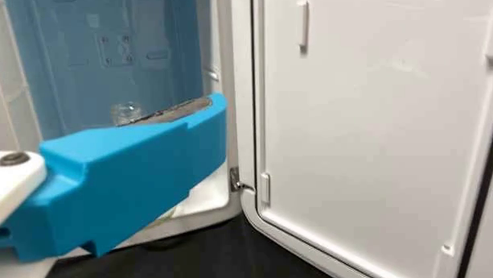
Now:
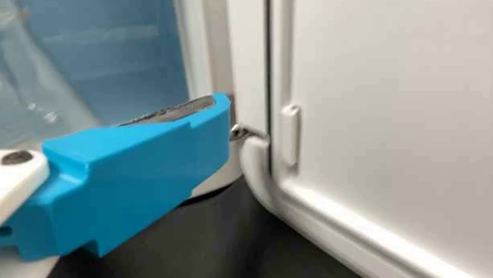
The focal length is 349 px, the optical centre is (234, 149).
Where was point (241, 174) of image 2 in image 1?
[241, 211]
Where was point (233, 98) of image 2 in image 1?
[238, 167]
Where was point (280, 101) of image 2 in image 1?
[260, 168]
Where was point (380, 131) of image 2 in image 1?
[301, 185]
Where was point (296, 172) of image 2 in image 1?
[269, 206]
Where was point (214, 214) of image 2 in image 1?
[226, 233]
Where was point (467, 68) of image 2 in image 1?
[324, 161]
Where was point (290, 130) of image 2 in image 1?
[265, 185]
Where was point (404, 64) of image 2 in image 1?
[305, 158]
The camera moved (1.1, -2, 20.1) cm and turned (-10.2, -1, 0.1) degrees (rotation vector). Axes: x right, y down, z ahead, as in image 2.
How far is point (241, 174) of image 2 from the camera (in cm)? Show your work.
Same point in image 1: (241, 211)
Lens distortion: small
With the camera's turn undone = (241, 211) rotated by (10.2, 1, -0.1) degrees = (247, 148)
Parallax in y = 148 - 174 = -26 px
Pixels from centre = 148 - 149 = -1 px
Depth = (focal length * move down - pixels from centre * move ahead) / parallax = (349 * (-2) - (-1) * 20.1) / (-26) = (-698 - (-20.1)) / (-26) = -677.9 / (-26) = 26.1 cm
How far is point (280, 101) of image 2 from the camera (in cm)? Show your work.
Same point in image 1: (260, 168)
Lens distortion: small
With the camera's turn undone = (260, 168) rotated by (10.2, 1, -0.1) degrees = (266, 106)
Parallax in x = 266 - 280 = -14 px
Pixels from centre = 266 - 234 = 32 px
Depth = (focal length * move right - pixels from centre * move ahead) / parallax = (349 * 1.1 - 32 * 20.1) / (-14) = (383.9 - 643.2) / (-14) = -259.3 / (-14) = 18.5 cm
